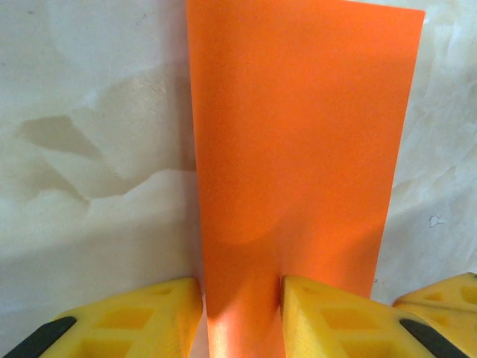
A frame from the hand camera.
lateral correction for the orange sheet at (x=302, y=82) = right
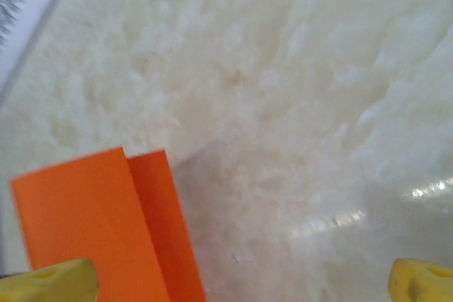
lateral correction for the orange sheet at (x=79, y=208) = left
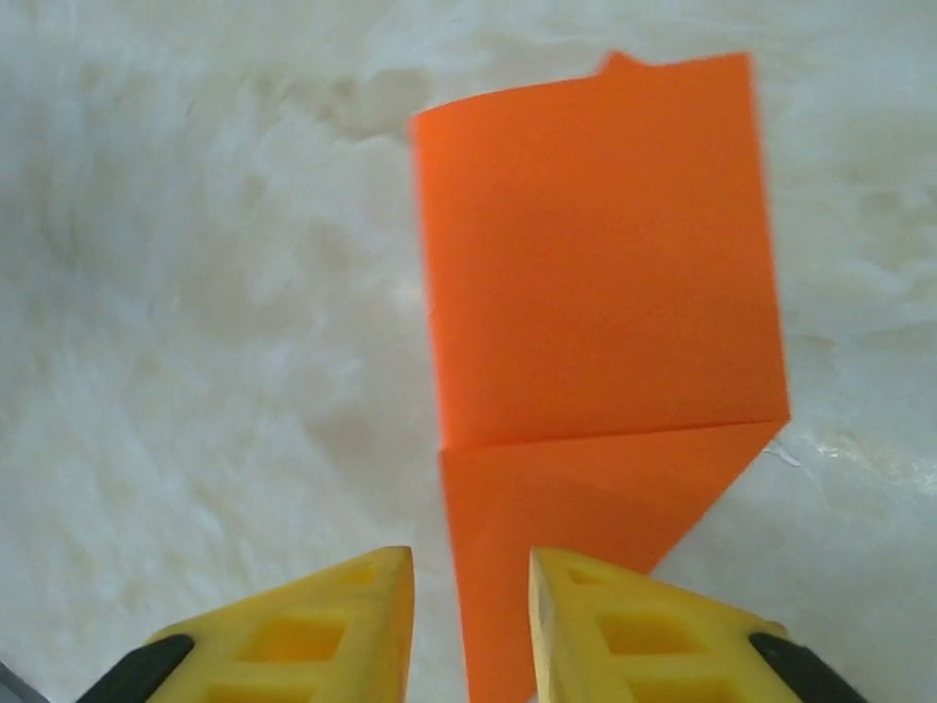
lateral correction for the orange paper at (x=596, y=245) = right
